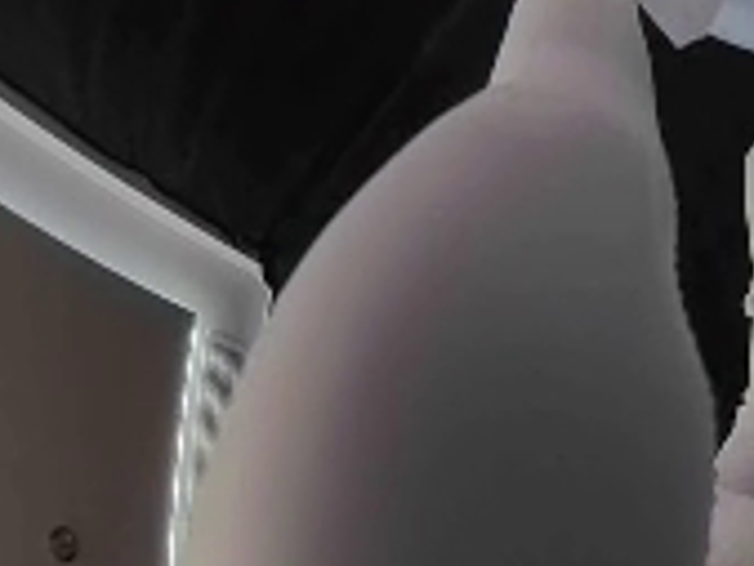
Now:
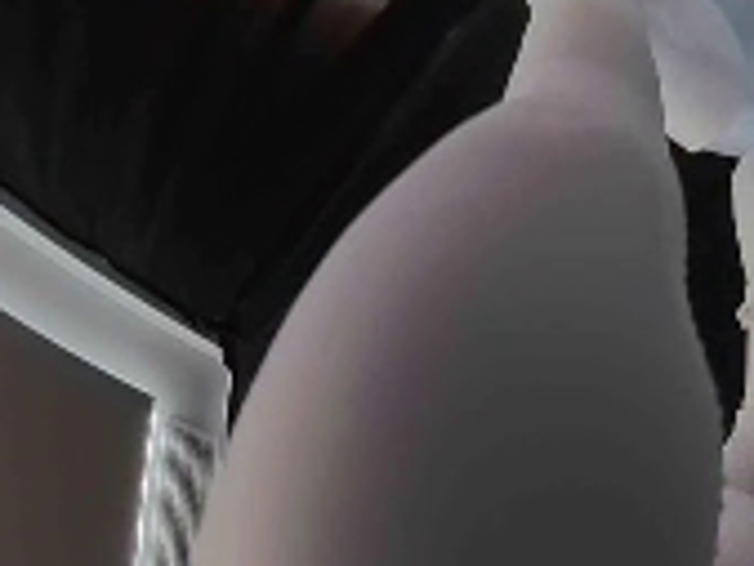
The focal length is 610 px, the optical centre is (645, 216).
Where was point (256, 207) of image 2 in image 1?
[295, 127]
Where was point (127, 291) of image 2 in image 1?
[167, 213]
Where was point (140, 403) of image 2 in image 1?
[180, 319]
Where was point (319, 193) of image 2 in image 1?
[358, 113]
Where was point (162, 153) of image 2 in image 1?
[201, 75]
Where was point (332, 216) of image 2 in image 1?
[371, 135]
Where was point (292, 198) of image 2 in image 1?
[331, 117]
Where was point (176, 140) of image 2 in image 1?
[215, 62]
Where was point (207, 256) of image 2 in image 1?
[246, 176]
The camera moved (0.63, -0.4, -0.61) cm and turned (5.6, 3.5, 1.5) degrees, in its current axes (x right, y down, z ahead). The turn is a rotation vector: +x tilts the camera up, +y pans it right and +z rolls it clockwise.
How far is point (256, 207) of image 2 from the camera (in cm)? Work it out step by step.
In image 1: (295, 127)
Lens distortion: too large to triangulate
Depth ≈ 122.9 cm
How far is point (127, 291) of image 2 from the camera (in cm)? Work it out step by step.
In image 1: (167, 213)
Lens distortion: too large to triangulate
Depth ≈ 116.2 cm
